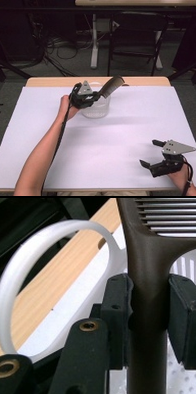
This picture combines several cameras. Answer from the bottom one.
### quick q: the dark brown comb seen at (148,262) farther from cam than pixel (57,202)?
Nope

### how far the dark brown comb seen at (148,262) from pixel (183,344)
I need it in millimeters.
38 mm

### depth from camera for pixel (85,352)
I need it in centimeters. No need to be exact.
6 cm

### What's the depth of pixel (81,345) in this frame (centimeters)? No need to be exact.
7 cm

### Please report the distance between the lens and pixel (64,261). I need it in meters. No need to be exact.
0.37 m

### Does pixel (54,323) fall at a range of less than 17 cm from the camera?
Nope

